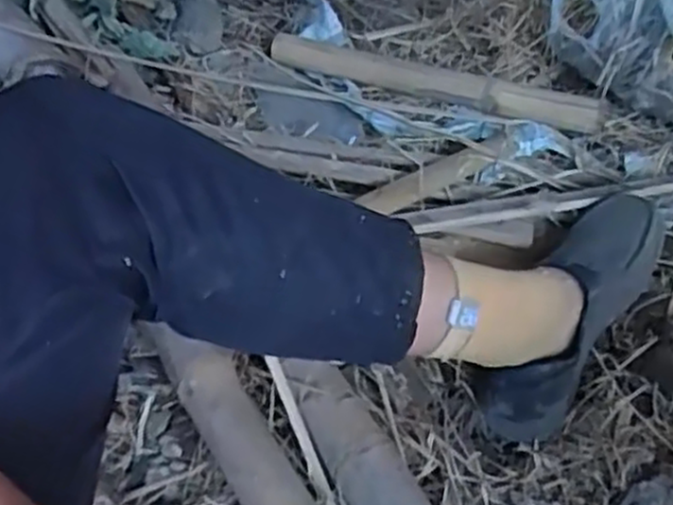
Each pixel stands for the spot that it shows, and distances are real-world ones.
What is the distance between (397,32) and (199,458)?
651 millimetres

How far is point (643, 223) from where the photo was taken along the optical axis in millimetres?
698

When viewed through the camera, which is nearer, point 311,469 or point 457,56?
point 311,469

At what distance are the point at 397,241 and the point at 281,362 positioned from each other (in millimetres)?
151

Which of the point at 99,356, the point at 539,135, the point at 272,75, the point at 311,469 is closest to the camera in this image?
the point at 99,356

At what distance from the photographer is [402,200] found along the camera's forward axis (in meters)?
0.768

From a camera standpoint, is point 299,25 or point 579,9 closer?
point 579,9

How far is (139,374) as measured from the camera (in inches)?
28.02

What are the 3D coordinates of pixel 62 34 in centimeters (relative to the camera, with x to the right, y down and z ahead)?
(-32.4, -26.0, 90.7)

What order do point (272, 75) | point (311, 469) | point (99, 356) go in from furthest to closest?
point (272, 75)
point (311, 469)
point (99, 356)

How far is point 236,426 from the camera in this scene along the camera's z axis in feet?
2.072

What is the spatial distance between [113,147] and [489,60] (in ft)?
2.207

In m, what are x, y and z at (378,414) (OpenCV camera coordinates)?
(0.037, 0.136, 0.654)

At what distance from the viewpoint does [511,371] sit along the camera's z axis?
631 mm

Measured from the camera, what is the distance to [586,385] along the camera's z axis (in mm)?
674

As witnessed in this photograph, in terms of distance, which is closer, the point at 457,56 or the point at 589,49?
the point at 589,49

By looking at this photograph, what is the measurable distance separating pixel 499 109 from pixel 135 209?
57.6 centimetres

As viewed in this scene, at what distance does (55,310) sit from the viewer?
397mm

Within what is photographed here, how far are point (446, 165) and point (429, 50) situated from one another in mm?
267

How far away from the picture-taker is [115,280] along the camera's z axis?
0.430 metres

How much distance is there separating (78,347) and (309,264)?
6.48 inches

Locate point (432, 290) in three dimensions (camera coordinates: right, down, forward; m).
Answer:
(0.075, 0.029, 0.588)

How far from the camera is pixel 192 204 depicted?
48.4 centimetres
